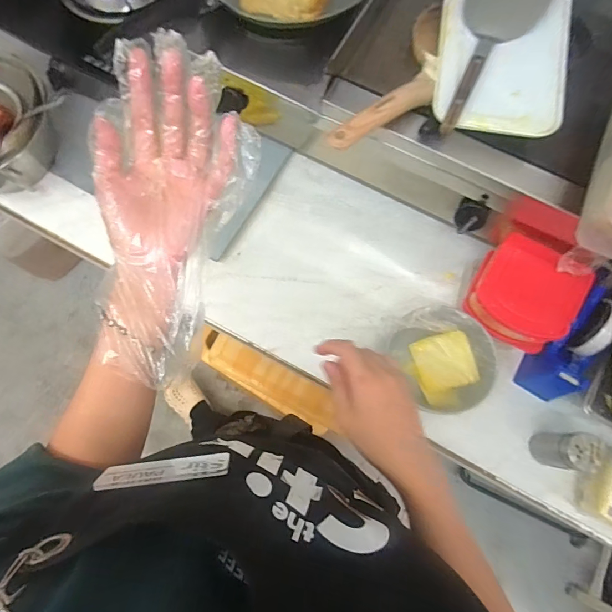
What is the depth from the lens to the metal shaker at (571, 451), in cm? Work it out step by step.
Edges: (528, 445), (605, 446)
Physical size across the line of sight ≈ 10.6 cm
Size in pixels = √((605 - 528)² + (446 - 445)²) = 77 px
Focal length ≈ 400 px
Distance from the camera = focal length × physical size / size in pixels = 400 × 10.6 / 77 = 55.1 cm
